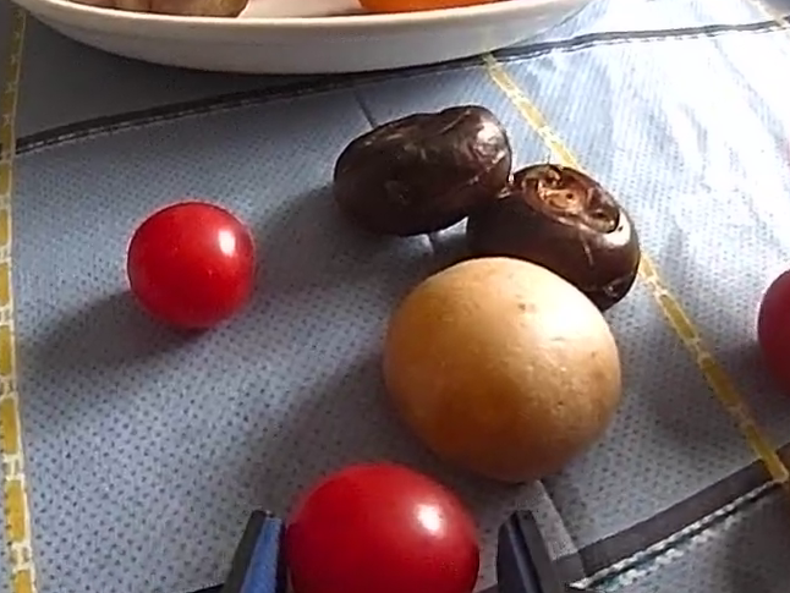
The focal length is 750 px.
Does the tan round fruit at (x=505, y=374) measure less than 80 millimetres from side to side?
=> yes
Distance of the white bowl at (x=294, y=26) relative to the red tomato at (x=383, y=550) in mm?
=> about 134 millimetres
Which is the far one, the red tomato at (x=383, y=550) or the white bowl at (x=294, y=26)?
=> the white bowl
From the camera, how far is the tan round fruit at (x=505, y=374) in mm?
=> about 130 millimetres
